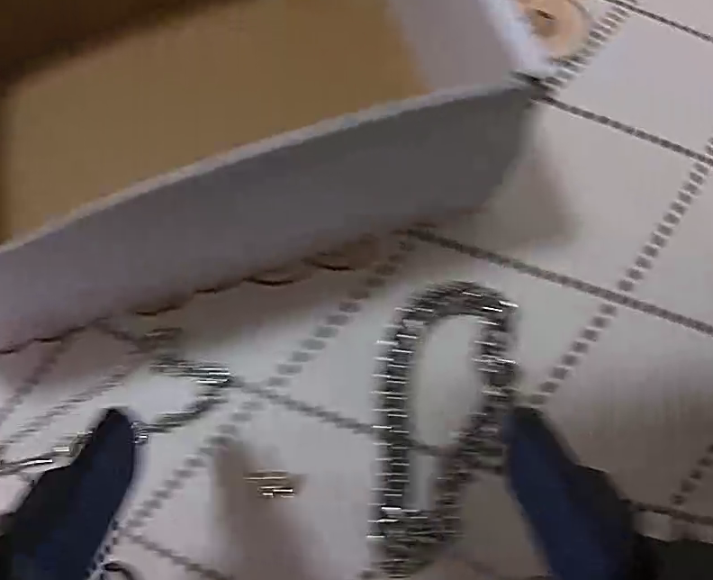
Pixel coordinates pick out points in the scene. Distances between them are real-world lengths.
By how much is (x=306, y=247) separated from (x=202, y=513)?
83 millimetres

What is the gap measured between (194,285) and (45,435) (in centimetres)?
7.2

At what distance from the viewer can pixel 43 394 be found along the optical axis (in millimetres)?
156

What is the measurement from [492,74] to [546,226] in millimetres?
64

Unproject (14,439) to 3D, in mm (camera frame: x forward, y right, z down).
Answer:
(154, -112, 52)

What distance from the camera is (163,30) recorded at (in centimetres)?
17.9

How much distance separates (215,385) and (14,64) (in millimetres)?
155

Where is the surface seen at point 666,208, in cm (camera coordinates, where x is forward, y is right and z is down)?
(15.7, 10.1, -2.5)

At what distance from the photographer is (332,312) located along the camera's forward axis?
15.7cm

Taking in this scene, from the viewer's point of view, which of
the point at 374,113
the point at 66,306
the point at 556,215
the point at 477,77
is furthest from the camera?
the point at 556,215

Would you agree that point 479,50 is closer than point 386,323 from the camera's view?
Yes

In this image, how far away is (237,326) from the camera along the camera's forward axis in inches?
6.21

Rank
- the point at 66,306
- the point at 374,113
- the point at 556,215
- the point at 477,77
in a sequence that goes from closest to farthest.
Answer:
the point at 374,113 → the point at 477,77 → the point at 66,306 → the point at 556,215

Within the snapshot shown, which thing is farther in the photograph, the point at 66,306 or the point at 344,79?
the point at 344,79

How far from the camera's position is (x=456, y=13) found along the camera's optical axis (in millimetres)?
115

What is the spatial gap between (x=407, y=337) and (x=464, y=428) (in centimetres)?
3.0

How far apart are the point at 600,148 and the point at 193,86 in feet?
0.45

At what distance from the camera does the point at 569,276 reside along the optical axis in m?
0.15

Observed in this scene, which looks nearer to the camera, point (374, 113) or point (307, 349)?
point (374, 113)

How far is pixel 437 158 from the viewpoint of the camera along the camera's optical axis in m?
0.12

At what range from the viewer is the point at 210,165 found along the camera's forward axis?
0.09 metres

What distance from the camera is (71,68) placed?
17.9 cm

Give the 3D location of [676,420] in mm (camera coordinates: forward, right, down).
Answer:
(144, 97, 40)
